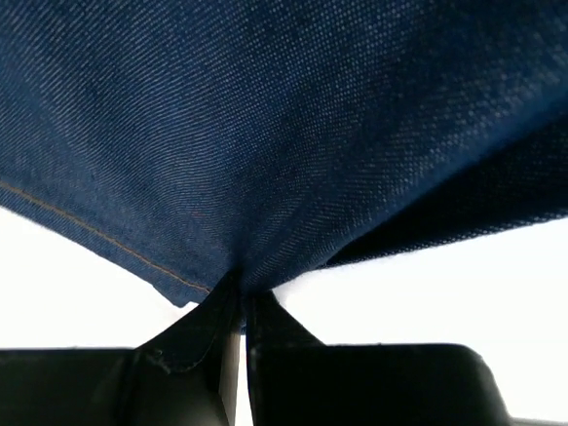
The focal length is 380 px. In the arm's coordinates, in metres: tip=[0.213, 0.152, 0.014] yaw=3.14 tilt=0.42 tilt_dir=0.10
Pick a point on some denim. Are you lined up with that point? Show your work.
Denim: pixel (274, 140)
Spot straight below the gripper: (244, 280)
Gap right in the image ~ 0.010 m
Gap up in the image ~ 0.070 m
Image right, in the arm's axes = (cos(yaw), sin(yaw)) = (cos(3.14), sin(3.14)) = (-1.000, 0.002)
Image up, in the arm's axes = (-sin(yaw), cos(yaw)) = (-0.002, -1.000)
Move = gap right * image right + gap up * image up = 0.010 * (-1.000, 0.002) + 0.070 * (-0.002, -1.000) = (-0.010, -0.070) m
Target = tip + move = (0.213, 0.152) + (-0.010, -0.070) = (0.203, 0.082) m
Length of the move = sqrt((-0.010)**2 + (-0.070)**2) = 0.071 m
Lined up (within 0.02 m)? 0.071 >= 0.02, so no
